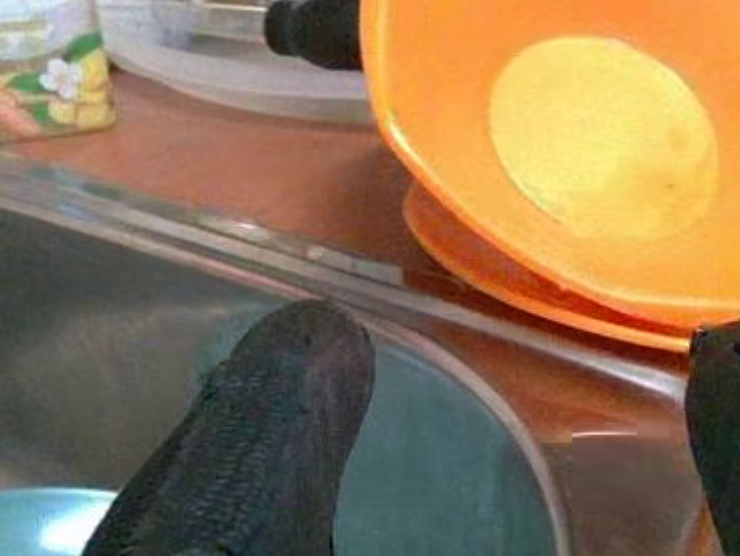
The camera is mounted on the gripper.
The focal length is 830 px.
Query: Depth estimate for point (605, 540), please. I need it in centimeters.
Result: About 16.7 centimeters.
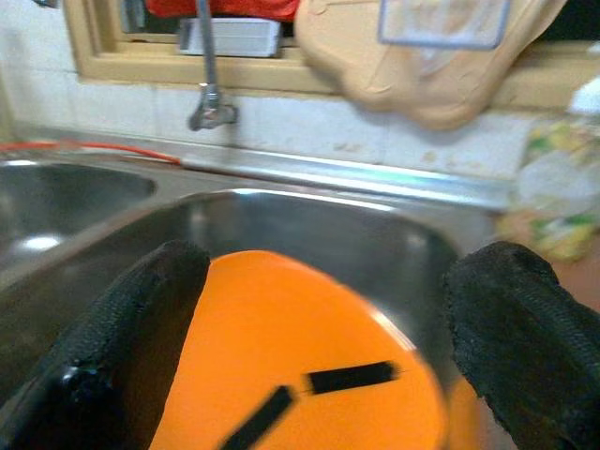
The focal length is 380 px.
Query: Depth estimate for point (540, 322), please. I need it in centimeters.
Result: About 6.7 centimeters.
